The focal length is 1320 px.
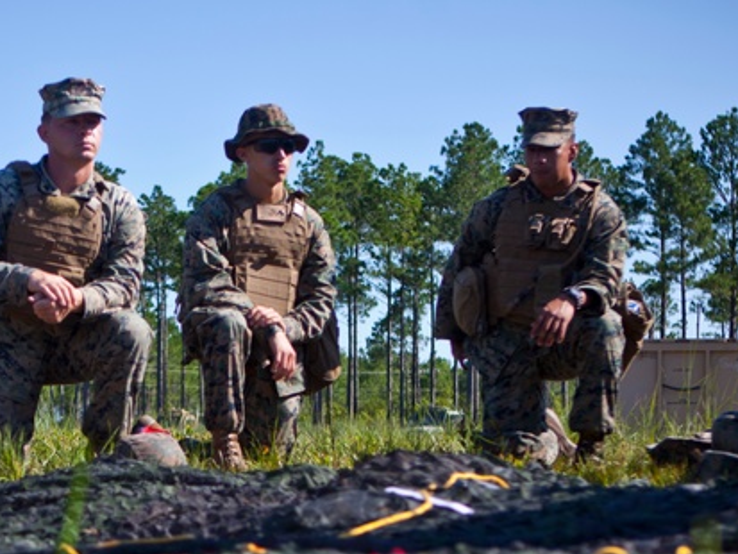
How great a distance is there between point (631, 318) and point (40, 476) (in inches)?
150

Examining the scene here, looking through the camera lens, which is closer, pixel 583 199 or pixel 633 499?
pixel 633 499

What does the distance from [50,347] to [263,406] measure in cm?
127

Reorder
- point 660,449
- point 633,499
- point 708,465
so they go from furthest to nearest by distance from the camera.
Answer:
1. point 660,449
2. point 708,465
3. point 633,499

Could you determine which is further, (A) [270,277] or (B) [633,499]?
(A) [270,277]

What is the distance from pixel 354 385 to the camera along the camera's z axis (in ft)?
138

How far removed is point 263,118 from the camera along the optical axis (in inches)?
302

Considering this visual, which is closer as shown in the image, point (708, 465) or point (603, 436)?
point (708, 465)

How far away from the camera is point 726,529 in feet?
9.24

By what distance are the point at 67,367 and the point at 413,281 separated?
38.1 m

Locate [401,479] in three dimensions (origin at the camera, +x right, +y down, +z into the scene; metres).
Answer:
(0.10, 0.61, 4.01)

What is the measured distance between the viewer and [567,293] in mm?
7092

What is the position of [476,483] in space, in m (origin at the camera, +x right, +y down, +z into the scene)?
(0.32, 0.62, 3.99)

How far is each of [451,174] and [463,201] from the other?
3.13 ft

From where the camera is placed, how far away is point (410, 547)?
293 centimetres

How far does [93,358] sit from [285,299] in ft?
4.66

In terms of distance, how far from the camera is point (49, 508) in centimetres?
414

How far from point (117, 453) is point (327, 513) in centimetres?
274

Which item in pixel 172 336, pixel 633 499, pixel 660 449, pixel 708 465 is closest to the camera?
pixel 633 499

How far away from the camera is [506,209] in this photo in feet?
25.4

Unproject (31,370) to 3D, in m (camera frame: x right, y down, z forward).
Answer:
(-1.76, 0.49, 6.76)

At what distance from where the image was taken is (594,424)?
23.3ft

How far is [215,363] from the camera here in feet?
22.6
